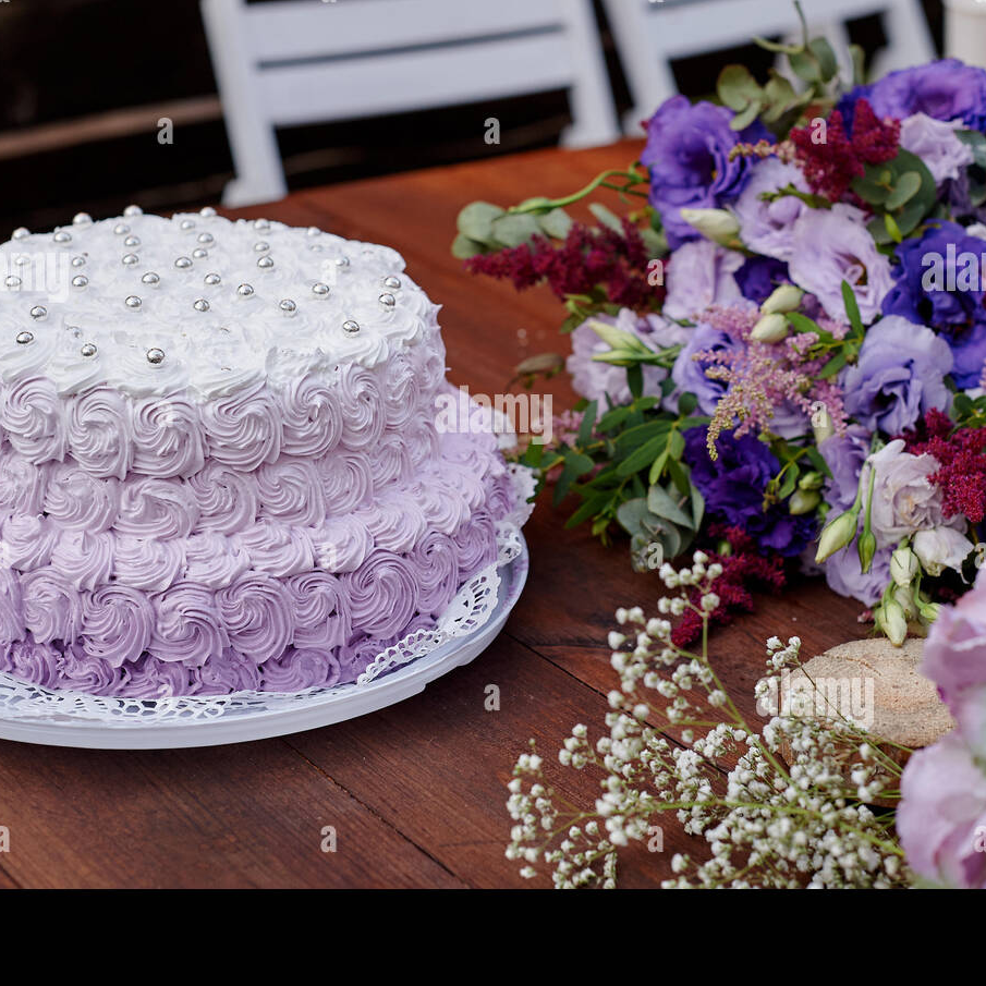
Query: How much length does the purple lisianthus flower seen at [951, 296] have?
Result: About 7.0 cm.
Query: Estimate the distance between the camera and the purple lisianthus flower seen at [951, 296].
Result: About 97.6 cm.
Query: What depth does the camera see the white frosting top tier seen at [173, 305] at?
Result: About 96.5 cm.
